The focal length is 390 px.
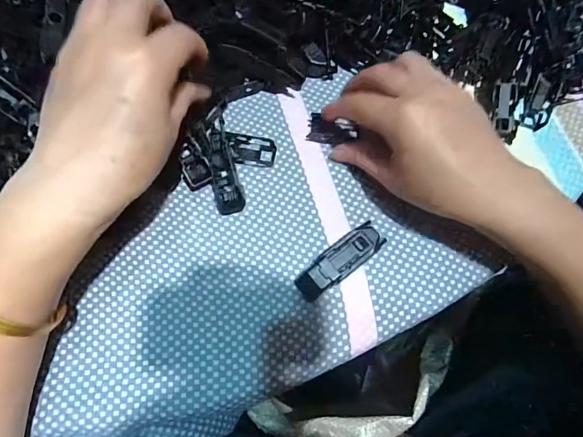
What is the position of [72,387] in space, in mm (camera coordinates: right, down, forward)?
(-133, 103, 236)

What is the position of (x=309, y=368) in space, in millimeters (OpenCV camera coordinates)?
(11, 94, 245)

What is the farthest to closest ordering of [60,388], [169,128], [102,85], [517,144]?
1. [517,144]
2. [60,388]
3. [169,128]
4. [102,85]

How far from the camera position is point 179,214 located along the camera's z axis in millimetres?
273

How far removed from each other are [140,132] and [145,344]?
0.442 feet

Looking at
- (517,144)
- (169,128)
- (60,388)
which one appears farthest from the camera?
(517,144)

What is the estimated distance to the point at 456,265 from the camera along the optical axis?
0.879ft

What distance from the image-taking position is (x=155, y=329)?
24.7cm

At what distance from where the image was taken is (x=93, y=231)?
19.6 centimetres

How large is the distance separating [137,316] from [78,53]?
6.15 inches

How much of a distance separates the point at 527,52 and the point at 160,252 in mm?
310

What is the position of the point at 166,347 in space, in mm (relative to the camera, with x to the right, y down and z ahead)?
(-79, 81, 244)

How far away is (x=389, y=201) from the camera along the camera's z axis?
280 millimetres

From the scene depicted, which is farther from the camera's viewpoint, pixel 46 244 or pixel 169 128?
pixel 169 128

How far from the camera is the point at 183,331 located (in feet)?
0.812

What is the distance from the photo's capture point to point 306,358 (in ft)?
0.807

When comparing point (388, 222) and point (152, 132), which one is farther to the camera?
point (388, 222)

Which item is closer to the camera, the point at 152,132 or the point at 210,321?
the point at 152,132

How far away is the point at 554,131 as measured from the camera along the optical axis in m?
0.308

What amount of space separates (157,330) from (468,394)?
0.326 m

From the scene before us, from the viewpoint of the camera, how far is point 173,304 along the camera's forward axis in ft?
0.829

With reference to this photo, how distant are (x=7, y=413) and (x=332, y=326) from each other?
0.185 m
